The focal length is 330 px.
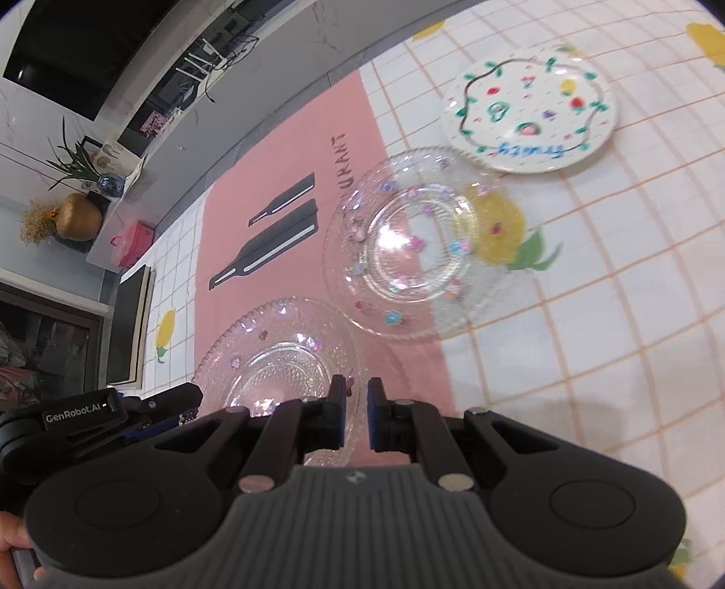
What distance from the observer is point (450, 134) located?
0.777 feet

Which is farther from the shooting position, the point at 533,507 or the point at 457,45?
the point at 457,45

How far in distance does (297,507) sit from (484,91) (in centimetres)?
30.8

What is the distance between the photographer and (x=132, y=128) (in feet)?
4.52

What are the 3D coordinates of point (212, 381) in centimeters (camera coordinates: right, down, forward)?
(-9.1, 4.7, 19.7)

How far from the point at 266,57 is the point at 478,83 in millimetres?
1201

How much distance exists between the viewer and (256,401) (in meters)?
0.18

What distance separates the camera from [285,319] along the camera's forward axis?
0.20 m

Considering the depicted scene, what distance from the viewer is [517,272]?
19.5cm

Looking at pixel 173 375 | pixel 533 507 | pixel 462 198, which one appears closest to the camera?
pixel 533 507

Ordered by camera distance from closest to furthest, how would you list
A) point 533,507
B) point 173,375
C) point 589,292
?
1. point 533,507
2. point 589,292
3. point 173,375

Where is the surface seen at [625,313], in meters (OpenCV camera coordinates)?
(0.153, 0.004, 0.150)

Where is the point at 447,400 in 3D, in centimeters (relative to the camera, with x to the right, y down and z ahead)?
(5.6, 5.9, 19.9)

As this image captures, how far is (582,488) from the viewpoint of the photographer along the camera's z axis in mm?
48

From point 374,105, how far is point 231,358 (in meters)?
0.28

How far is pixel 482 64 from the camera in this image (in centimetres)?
23.4

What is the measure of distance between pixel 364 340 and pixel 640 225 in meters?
0.21

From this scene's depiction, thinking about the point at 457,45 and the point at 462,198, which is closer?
the point at 462,198

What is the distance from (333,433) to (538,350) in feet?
0.46

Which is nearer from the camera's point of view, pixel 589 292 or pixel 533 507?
pixel 533 507

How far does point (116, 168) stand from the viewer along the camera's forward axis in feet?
4.79

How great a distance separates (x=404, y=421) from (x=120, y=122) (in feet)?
6.64

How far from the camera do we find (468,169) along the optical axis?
9.10 inches
